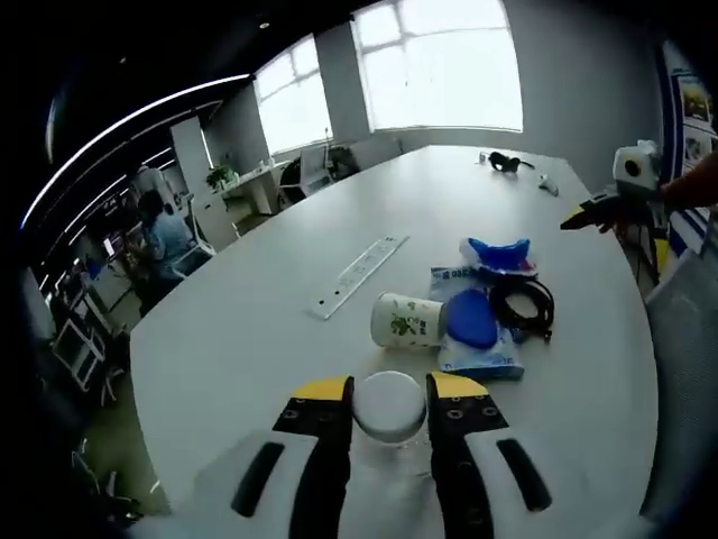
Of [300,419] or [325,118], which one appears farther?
[325,118]

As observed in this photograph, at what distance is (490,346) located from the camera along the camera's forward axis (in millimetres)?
280

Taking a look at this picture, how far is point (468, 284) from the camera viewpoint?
14.79 inches

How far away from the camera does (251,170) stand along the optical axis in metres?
4.192

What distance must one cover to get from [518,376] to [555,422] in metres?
0.083

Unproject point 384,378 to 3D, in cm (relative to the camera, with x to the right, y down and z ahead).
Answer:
(0.1, 4.4, 9.4)

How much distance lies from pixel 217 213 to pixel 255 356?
2.814 m

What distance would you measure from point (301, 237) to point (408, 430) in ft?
2.145

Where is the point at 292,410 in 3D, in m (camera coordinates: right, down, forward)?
(-0.035, 0.052, 0.076)

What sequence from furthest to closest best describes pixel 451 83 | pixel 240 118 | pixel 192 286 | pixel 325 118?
pixel 240 118
pixel 325 118
pixel 451 83
pixel 192 286

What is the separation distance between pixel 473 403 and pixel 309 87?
3852 millimetres

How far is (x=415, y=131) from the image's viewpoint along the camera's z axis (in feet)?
7.327

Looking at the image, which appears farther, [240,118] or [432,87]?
[240,118]

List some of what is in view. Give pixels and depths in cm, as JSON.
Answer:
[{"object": "plastic packet", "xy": [480, 356], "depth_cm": 27.3}, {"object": "bench", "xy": [247, 326], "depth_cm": 39.2}]

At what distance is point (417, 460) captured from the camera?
191 millimetres

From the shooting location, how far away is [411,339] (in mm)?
273

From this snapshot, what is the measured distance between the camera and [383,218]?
66.1 cm

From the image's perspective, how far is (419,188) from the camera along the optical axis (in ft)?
2.764
